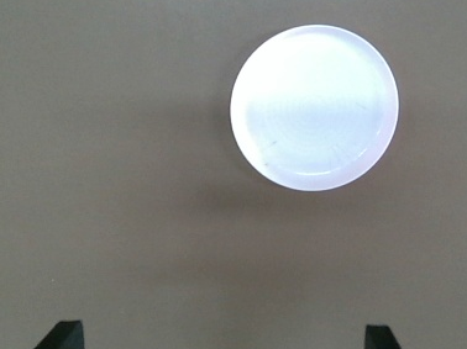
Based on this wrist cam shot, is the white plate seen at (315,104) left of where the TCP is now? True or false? False.
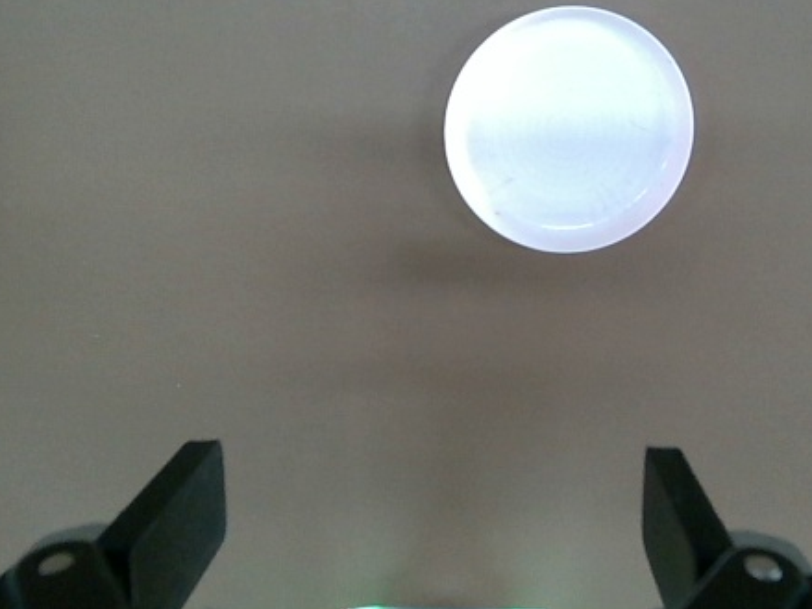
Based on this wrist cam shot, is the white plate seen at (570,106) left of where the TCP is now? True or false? False.
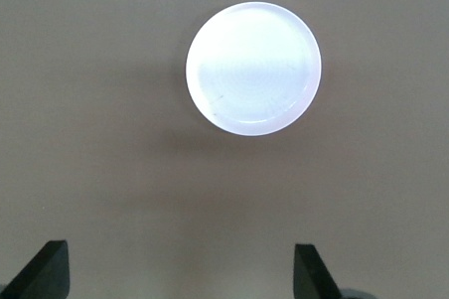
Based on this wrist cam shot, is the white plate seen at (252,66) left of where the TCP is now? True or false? False.
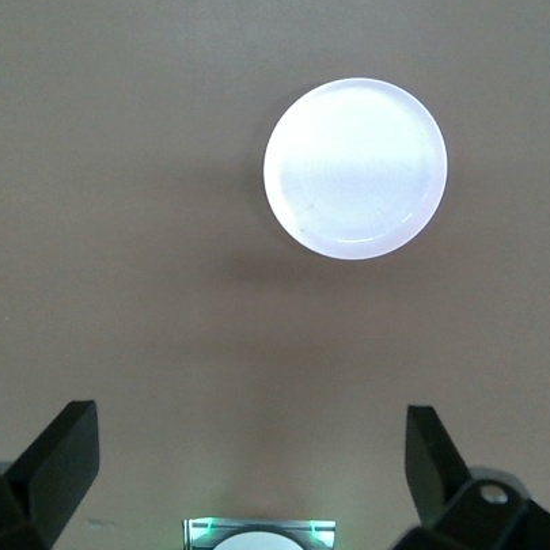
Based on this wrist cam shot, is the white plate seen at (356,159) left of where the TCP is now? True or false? False.
